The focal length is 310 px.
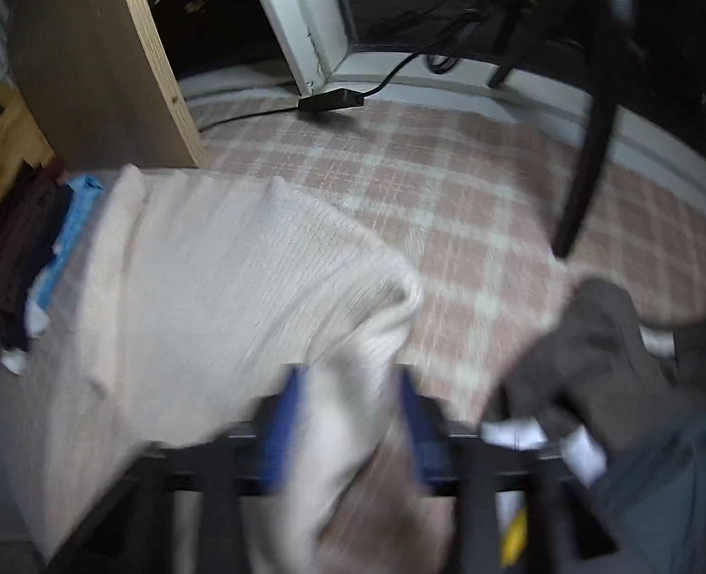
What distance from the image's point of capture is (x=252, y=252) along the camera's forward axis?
0.583 feet

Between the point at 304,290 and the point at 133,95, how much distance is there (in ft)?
0.828

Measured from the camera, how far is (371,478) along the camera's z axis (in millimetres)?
116

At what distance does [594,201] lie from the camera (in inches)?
5.53

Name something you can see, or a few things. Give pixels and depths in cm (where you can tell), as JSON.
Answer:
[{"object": "black chair leg", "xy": [591, 159], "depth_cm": 9.0}, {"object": "power adapter", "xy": [330, 97], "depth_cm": 20.1}, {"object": "wooden panel", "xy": [90, 60]}]

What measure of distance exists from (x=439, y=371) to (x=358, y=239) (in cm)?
8.0

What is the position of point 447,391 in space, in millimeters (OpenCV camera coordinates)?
(42, 45, 124)

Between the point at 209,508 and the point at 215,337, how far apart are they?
0.410ft

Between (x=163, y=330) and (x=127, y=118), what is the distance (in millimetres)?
233

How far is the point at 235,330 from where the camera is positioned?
0.523 feet

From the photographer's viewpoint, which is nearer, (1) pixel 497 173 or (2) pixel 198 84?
(1) pixel 497 173

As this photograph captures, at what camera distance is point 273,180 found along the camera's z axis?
0.199m

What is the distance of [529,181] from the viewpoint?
0.156m

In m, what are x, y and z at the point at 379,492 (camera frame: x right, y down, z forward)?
(0.012, 0.090, 0.113)

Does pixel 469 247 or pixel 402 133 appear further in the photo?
pixel 402 133

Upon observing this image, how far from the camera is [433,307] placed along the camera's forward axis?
0.462 feet

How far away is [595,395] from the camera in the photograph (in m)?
0.089

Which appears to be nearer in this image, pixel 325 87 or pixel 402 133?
pixel 402 133
